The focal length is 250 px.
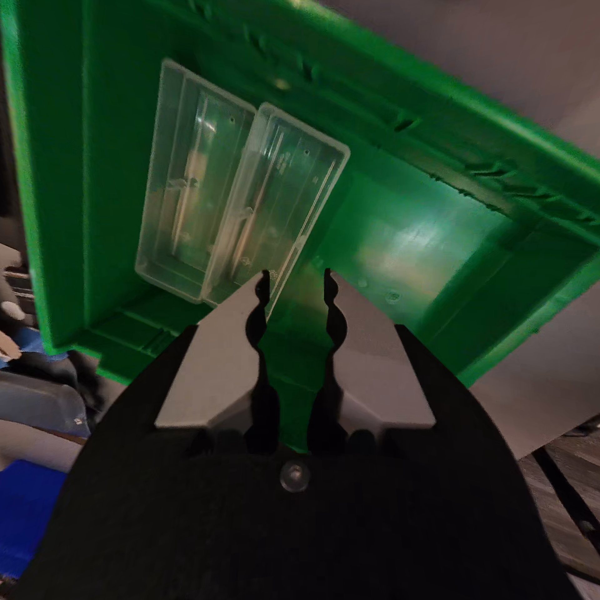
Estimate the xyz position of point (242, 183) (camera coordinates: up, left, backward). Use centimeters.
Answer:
(8.3, 4.0, -17.9)

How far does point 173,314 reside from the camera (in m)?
0.226

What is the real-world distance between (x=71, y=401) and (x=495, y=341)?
462 mm

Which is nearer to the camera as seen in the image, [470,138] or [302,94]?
[470,138]

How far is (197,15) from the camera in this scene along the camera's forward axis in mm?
108

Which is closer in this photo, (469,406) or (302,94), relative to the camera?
(469,406)

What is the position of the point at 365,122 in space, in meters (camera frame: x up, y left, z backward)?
(0.096, -0.035, -0.136)

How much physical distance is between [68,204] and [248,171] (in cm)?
10.6

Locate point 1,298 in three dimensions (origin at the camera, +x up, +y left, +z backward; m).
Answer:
(0.002, 0.347, -0.292)

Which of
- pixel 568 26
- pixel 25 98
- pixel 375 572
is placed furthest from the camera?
pixel 568 26

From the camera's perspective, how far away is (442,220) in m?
0.190

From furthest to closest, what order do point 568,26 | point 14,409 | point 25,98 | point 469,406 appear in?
point 14,409
point 568,26
point 25,98
point 469,406

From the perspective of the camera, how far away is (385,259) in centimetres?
20.9

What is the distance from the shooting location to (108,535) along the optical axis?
0.138 feet

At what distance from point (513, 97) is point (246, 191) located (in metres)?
0.179

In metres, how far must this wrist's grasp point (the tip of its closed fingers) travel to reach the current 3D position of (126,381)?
0.138

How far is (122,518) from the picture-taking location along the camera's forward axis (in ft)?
0.144

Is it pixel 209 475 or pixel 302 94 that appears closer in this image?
pixel 209 475

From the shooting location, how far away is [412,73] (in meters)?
0.079

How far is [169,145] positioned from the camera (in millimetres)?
168

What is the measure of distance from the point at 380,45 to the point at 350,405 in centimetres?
10.8

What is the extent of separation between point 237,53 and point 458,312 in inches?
9.34

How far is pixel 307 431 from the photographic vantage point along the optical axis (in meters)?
0.197

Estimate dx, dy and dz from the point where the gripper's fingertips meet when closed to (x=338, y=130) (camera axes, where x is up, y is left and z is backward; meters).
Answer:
(0.101, -0.027, -0.019)

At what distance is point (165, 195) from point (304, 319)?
15.6 centimetres

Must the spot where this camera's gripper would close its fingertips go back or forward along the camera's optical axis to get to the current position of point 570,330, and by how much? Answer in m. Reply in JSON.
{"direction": "forward", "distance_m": 0.064}

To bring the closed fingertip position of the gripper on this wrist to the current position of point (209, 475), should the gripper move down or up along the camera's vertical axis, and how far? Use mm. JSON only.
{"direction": "down", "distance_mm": 49}
